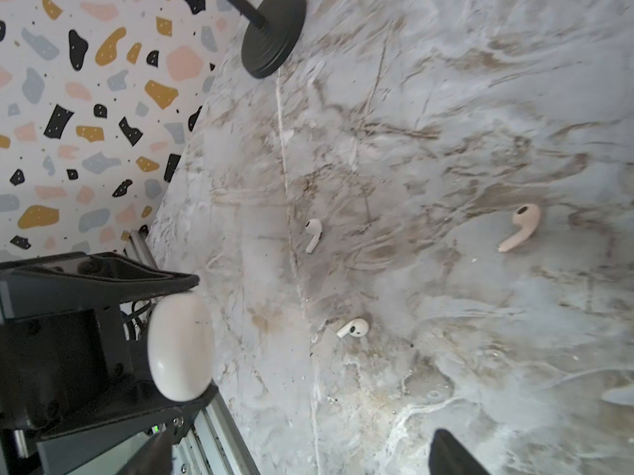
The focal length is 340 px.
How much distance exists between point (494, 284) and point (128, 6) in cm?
62.8

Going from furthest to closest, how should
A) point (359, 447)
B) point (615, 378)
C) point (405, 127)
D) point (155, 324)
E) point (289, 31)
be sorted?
1. point (289, 31)
2. point (405, 127)
3. point (359, 447)
4. point (615, 378)
5. point (155, 324)

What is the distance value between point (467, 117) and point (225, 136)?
0.35 meters

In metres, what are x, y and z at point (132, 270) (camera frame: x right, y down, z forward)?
(-0.106, 0.018, 0.189)

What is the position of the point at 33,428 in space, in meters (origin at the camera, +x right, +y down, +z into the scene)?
(-0.131, 0.083, 0.146)

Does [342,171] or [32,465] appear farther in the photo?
[342,171]

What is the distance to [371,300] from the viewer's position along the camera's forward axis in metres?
0.28

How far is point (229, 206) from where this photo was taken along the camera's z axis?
18.09 inches

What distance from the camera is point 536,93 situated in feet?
0.80

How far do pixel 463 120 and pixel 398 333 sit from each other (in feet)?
0.53

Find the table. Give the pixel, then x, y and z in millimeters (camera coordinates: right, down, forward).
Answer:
[504, 428], at (114, 109, 206)

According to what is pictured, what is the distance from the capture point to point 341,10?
40.0 cm

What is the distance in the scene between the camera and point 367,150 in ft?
1.07

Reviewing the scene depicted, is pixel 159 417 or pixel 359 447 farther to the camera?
pixel 359 447

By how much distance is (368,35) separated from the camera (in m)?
0.36

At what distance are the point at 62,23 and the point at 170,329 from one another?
22.61 inches

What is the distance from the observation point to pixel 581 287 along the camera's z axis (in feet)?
0.66

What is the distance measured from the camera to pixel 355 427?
267 mm
